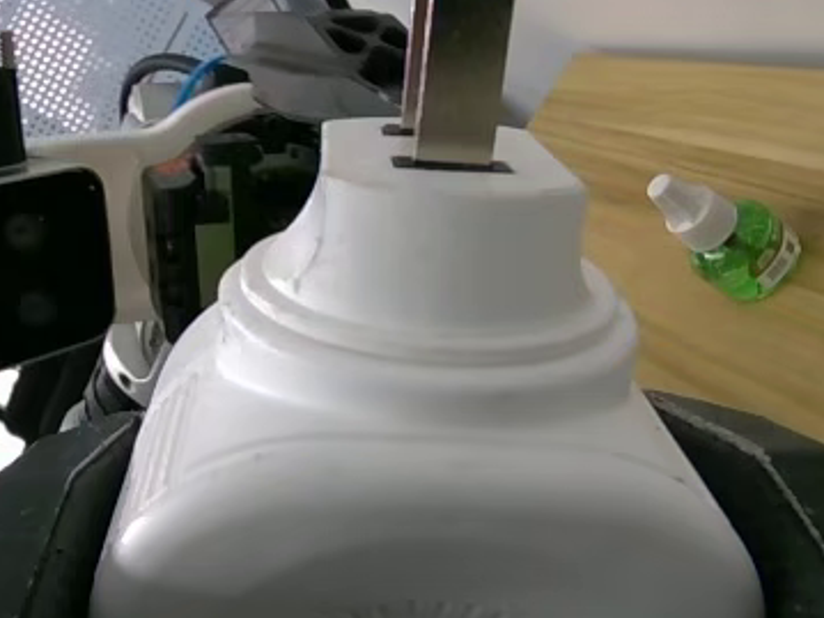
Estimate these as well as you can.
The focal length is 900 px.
Prompt: What's the camera's distance to the bottle at 744,249?
Response: Estimated at 42.7 centimeters.

Prompt: Teleop here, how wide is the bottle at 744,249 so I can set the jaws?
Response: Around 3.8 centimeters across.

